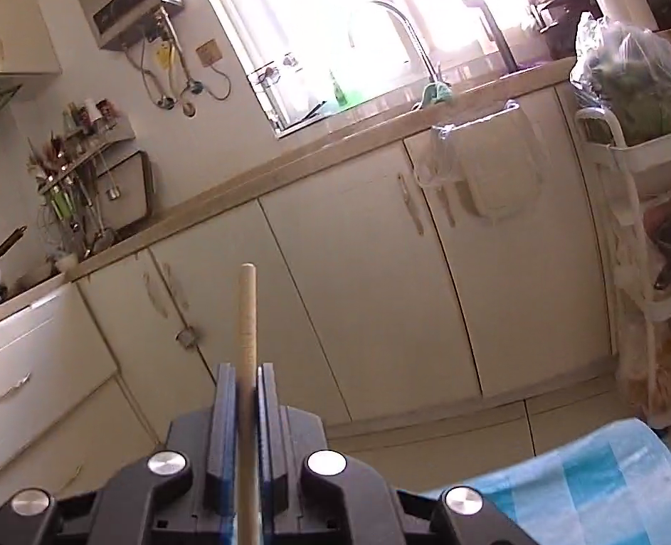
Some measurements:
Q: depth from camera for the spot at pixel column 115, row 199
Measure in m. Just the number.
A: 1.544
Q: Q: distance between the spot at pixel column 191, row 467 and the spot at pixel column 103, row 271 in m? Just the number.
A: 1.282
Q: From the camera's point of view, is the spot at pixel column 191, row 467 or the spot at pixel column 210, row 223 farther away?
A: spot at pixel column 210, row 223
